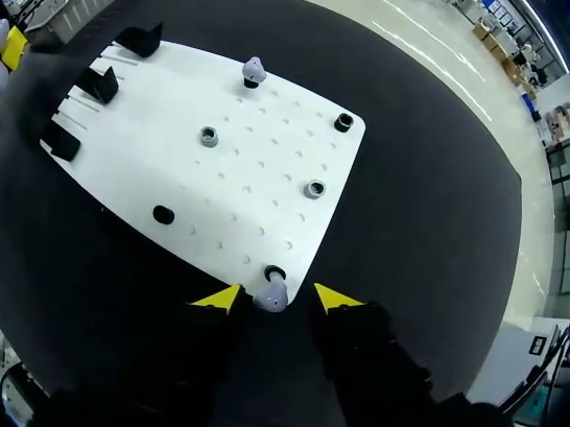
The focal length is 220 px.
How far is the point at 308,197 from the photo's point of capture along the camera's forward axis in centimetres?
15.0

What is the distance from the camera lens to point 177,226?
133 millimetres

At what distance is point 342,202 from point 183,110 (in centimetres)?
14.1

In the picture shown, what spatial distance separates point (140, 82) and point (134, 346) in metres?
0.220

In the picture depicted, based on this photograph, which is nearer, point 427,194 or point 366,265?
point 366,265

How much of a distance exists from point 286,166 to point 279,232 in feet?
0.149

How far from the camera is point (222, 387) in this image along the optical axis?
0.127 m

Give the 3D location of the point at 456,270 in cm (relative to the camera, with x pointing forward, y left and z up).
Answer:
(17.7, -18.2, -6.2)

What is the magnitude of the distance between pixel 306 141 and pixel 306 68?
0.085 meters

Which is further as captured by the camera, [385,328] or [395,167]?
[395,167]

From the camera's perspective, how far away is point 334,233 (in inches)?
6.17

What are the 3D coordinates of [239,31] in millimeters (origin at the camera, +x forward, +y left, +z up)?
(169, 48, 189)

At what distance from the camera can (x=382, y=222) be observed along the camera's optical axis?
165 mm

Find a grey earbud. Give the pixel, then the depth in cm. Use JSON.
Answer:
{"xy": [269, 298], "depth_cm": 10.4}

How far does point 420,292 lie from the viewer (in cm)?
16.5

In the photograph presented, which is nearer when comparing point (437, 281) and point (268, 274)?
point (268, 274)

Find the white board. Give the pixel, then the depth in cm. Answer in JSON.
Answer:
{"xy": [245, 168], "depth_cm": 14.5}

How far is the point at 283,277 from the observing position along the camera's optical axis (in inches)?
5.12

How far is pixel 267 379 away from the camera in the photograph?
13.4cm
